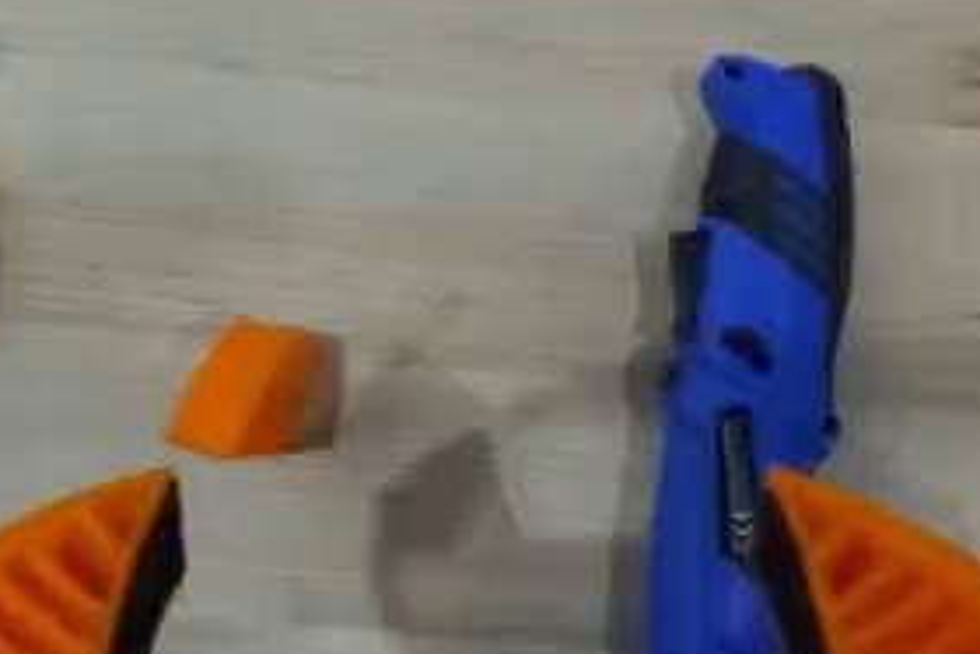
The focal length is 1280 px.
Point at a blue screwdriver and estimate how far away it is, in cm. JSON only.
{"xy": [761, 260], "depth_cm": 37.4}
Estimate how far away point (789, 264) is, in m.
0.373
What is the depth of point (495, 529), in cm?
41.6
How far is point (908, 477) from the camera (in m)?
0.407
